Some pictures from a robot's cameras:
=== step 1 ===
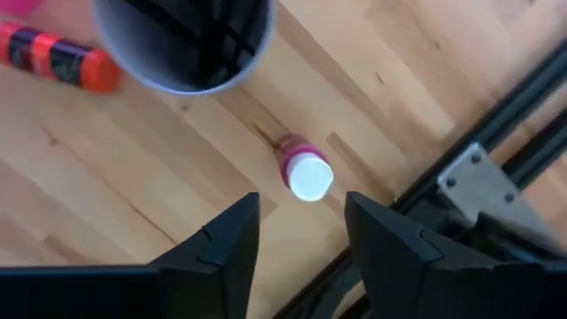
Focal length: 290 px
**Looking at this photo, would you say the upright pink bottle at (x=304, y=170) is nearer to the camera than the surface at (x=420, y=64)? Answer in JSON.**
{"estimate": true}

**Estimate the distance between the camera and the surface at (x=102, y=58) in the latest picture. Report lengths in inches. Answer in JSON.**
{"estimate_in": 8.5}

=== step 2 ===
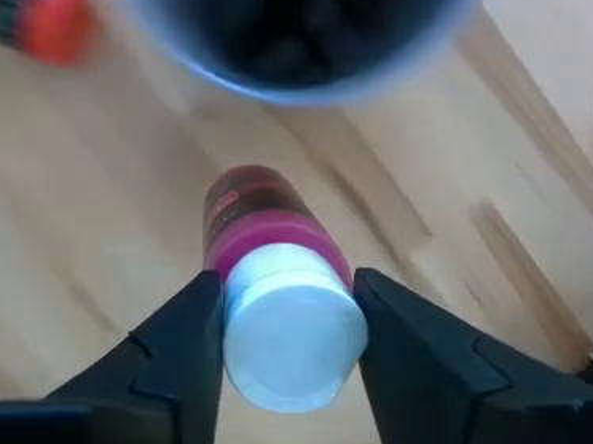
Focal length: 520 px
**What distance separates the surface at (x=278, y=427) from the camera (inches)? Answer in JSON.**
{"estimate_in": 10.4}

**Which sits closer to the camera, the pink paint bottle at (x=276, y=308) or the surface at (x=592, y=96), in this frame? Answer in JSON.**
{"estimate": "pink paint bottle at (x=276, y=308)"}

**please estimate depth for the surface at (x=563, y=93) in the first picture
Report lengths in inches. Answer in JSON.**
{"estimate_in": 10.3}

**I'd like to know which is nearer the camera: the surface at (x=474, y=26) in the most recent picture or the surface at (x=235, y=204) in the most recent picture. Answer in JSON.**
{"estimate": "surface at (x=235, y=204) in the most recent picture"}

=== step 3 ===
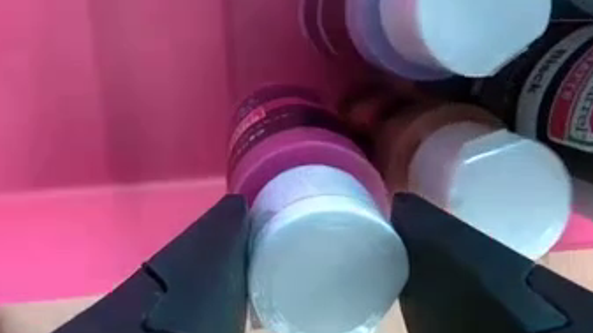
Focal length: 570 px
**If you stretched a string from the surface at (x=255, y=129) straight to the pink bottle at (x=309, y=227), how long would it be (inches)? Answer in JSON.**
{"estimate_in": 1.9}

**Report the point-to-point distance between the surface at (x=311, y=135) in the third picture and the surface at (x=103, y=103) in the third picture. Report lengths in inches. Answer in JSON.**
{"estimate_in": 4.1}

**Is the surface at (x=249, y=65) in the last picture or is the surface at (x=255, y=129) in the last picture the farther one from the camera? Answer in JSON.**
{"estimate": "surface at (x=249, y=65) in the last picture"}

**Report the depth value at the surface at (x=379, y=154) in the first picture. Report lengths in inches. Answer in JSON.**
{"estimate_in": 10.7}

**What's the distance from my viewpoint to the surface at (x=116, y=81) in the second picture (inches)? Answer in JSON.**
{"estimate_in": 8.8}

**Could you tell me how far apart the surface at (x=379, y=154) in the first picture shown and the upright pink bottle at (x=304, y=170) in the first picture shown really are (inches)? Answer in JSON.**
{"estimate_in": 5.2}

